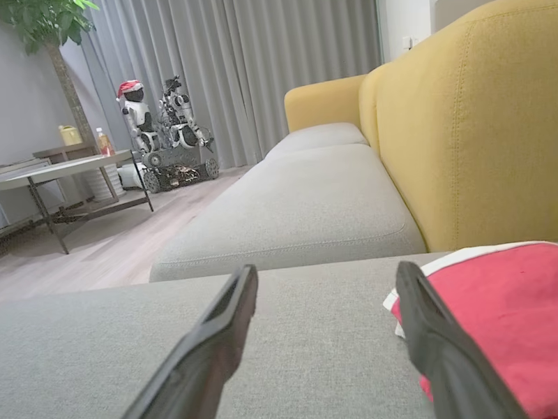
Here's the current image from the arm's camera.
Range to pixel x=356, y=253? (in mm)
About 608 millimetres
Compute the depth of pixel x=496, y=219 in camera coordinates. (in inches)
About 19.7 inches
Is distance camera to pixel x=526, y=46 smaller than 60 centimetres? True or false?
True
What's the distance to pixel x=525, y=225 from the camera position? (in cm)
About 49.4 centimetres
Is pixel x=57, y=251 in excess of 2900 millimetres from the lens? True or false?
False
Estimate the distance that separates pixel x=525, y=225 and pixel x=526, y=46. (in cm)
About 25.5 centimetres
